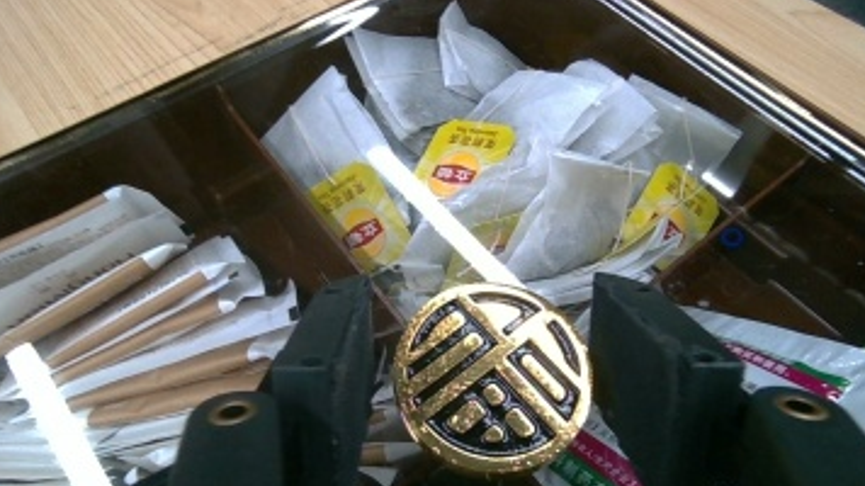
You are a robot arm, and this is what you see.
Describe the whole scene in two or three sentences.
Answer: A dark box with a clear lid and divided compartments sits on a light wood surface. Inside are tea bags with yellow tags, a bundle of thin paper packets in white and brown, and some other packets. A black gripper is positioned around the decorated knob at the front.
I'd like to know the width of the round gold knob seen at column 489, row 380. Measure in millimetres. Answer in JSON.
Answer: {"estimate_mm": 29}
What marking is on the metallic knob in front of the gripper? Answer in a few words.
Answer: A raised Chinese character
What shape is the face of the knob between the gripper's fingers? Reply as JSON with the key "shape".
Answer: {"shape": "round"}
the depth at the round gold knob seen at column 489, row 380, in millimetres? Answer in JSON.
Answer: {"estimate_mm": 87}
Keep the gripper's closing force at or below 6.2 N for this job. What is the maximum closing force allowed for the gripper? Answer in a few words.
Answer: 6.2 N
